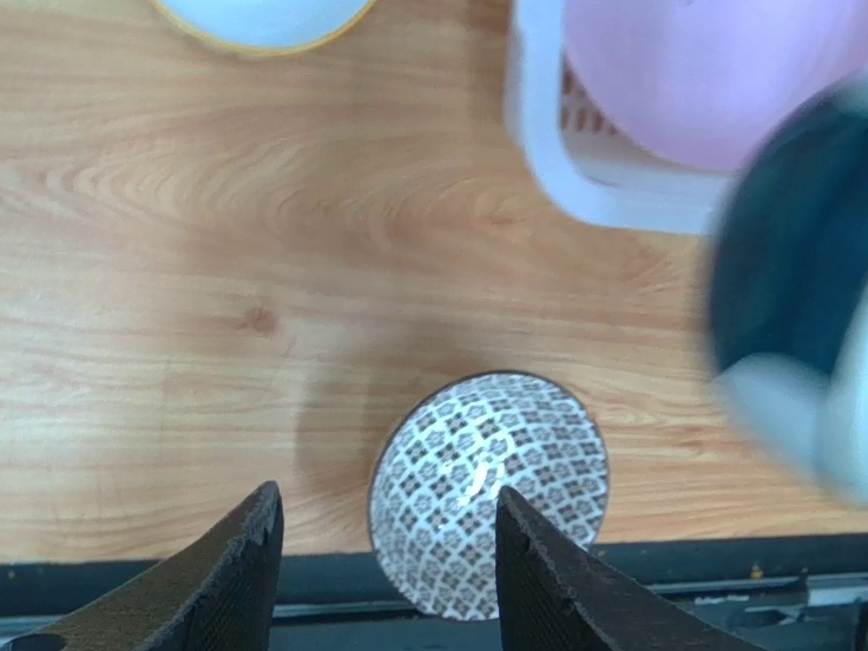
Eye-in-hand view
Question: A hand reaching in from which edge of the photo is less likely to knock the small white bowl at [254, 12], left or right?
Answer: right

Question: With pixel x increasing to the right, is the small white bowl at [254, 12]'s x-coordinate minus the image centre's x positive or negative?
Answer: negative

